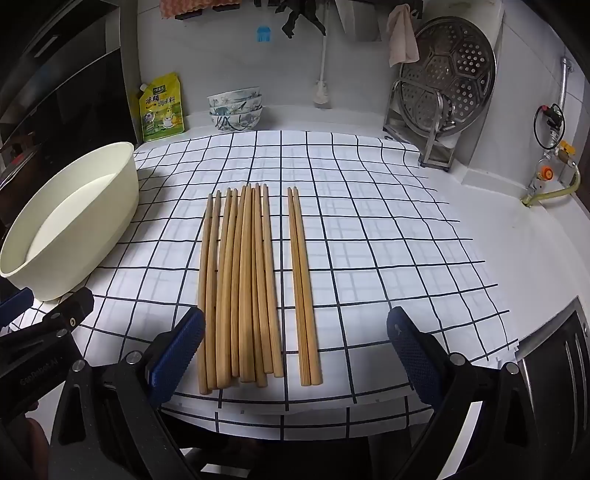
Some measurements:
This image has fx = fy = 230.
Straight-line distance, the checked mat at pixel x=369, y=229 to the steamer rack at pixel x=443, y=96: 34.4 cm.
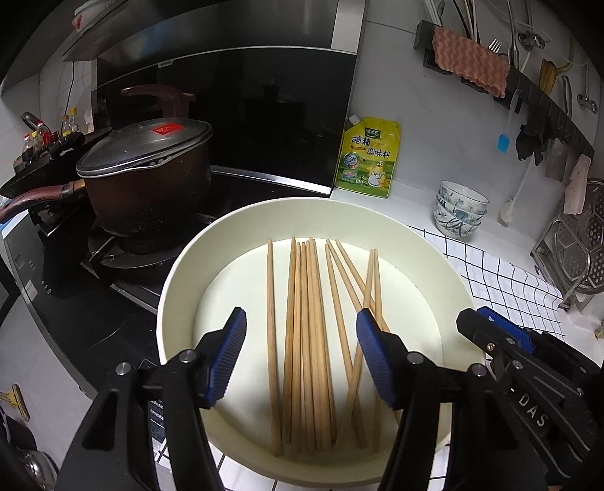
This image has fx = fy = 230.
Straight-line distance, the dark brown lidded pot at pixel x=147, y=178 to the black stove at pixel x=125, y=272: 11.5 cm.
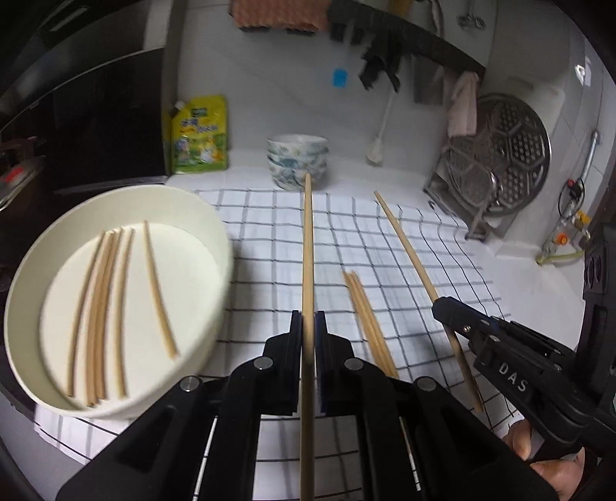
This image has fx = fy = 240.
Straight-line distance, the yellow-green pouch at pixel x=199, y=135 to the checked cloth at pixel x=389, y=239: 44.6 cm.
